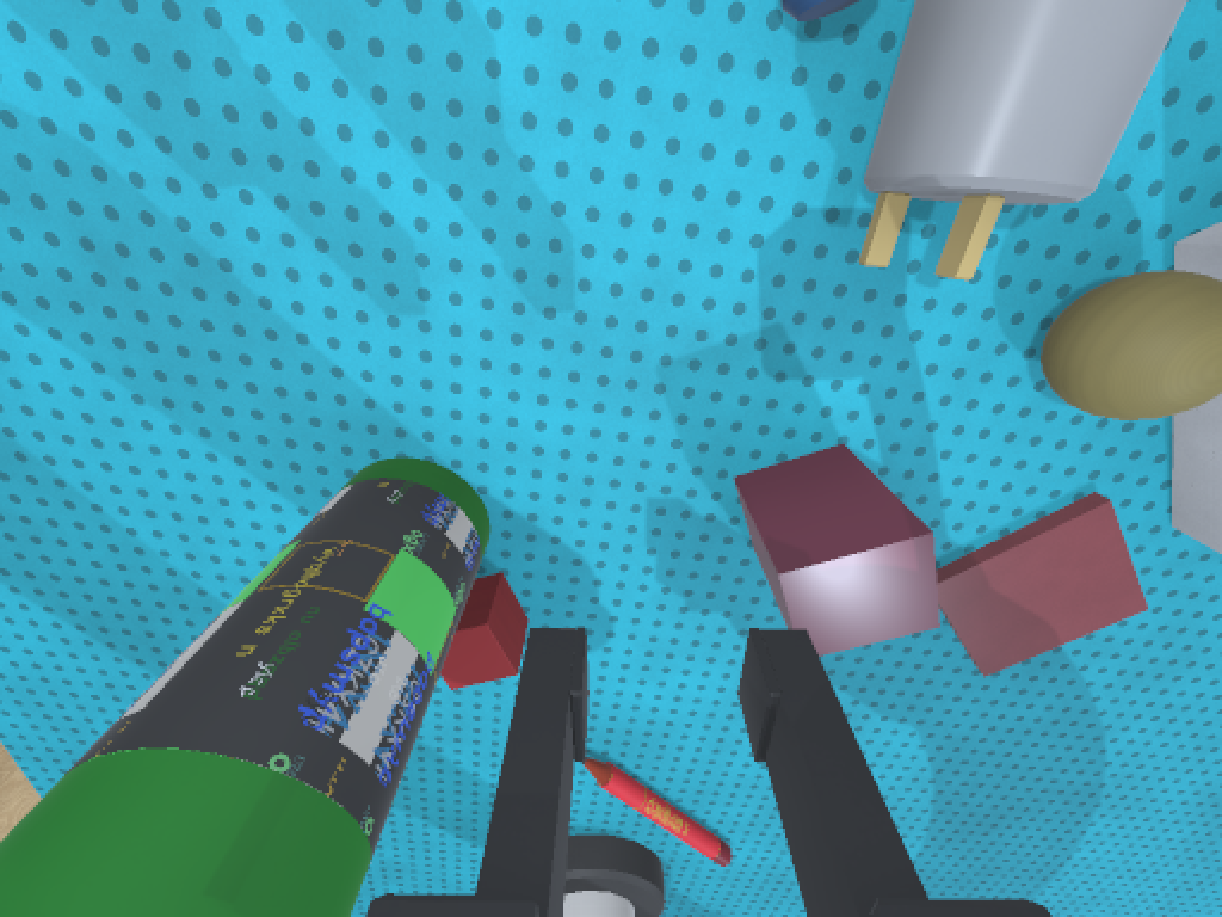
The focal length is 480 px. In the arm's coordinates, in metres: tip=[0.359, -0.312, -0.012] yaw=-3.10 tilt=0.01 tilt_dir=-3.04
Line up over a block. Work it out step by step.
Block: at (841, 550)
Spot straight below the gripper: (642, 471)
Offset right in the picture ≈ 0.050 m
Offset up in the picture ≈ 0.004 m
Picture right, in the arm's axes = (cos(yaw), sin(yaw)) = (cos(-3.10), sin(-3.10)) = (-0.999, -0.042)
Picture up, in the arm's axes = (-sin(yaw), cos(yaw)) = (0.042, -0.999)
Move = offset right × picture right + offset up × picture up = 0.050 × (-0.999, -0.042) + 0.004 × (0.042, -0.999) = (-0.050, -0.006) m
New position = tip + move = (0.359, -0.312) + (-0.050, -0.006) = (0.309, -0.318) m
Distance to move = √((-0.050)² + (-0.006)²) = 0.050 m
Lined up to begin with (within 0.02 m)? 0.050 ≥ 0.02, so no
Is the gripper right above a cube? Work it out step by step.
Cube: at (488, 636)
Spot straight below the gripper: (642, 471)
Offset right in the picture ≈ -0.055 m
Offset up in the picture ≈ -0.051 m
Picture right, in the arm's axes = (cos(yaw), sin(yaw)) = (cos(-3.10), sin(-3.10)) = (-0.999, -0.042)
Picture up, in the arm's axes = (-sin(yaw), cos(yaw)) = (0.042, -0.999)
Move = offset right × picture right + offset up × picture up = -0.055 × (-0.999, -0.042) + (-0.051) × (0.042, -0.999) = (0.053, 0.053) m
New position = tip + move = (0.359, -0.312) + (0.053, 0.053) = (0.412, -0.259) m
Distance to move = √(0.053² + 0.053²) = 0.075 m
Lined up (within 0.02 m)? 0.075 ≥ 0.02, so no
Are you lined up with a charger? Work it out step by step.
Charger: at (1006, 111)
Spot straight below the gripper: (642, 471)
Offset right in the picture ≈ 0.062 m
Offset up in the picture ≈ 0.100 m
Picture right, in the arm's axes = (cos(yaw), sin(yaw)) = (cos(-3.10), sin(-3.10)) = (-0.999, -0.042)
Picture up, in the arm's axes = (-sin(yaw), cos(yaw)) = (0.042, -0.999)
Move = offset right × picture right + offset up × picture up = 0.062 × (-0.999, -0.042) + 0.100 × (0.042, -0.999) = (-0.058, -0.103) m
New position = tip + move = (0.359, -0.312) + (-0.058, -0.103) = (0.301, -0.415) m
Distance to move = √((-0.058)² + (-0.103)²) = 0.118 m
Lined up (within 0.02 m)? 0.118 ≥ 0.02, so no
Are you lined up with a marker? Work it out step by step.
Marker: at (659, 810)
Spot straight below the gripper: (642, 471)
Offset right in the picture ≈ 0.015 m
Offset up in the picture ≈ -0.204 m
Picture right, in the arm's axes = (cos(yaw), sin(yaw)) = (cos(-3.10), sin(-3.10)) = (-0.999, -0.042)
Picture up, in the arm's axes = (-sin(yaw), cos(yaw)) = (0.042, -0.999)
Move = offset right × picture right + offset up × picture up = 0.015 × (-0.999, -0.042) + (-0.204) × (0.042, -0.999) = (-0.024, 0.203) m
New position = tip + move = (0.359, -0.312) + (-0.024, 0.203) = (0.335, -0.109) m
Distance to move = √((-0.024)² + 0.203²) = 0.204 m
Lined up (within 0.02 m)? 0.204 ≥ 0.02, so no
